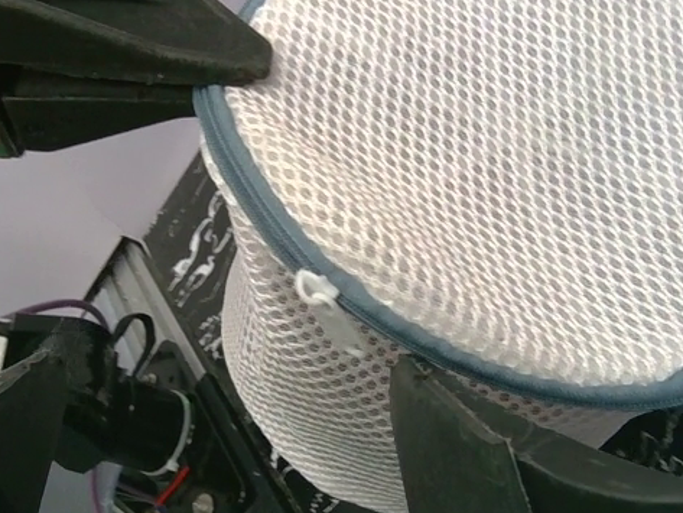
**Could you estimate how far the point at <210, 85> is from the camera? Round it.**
16 centimetres

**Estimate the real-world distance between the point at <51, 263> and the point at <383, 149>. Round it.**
60 centimetres

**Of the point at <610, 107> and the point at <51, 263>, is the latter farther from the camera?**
yes

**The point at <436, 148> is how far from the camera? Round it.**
17 centimetres

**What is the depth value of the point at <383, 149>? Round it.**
17 centimetres

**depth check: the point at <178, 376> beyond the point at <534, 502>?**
yes

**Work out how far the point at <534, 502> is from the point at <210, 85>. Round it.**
13 centimetres

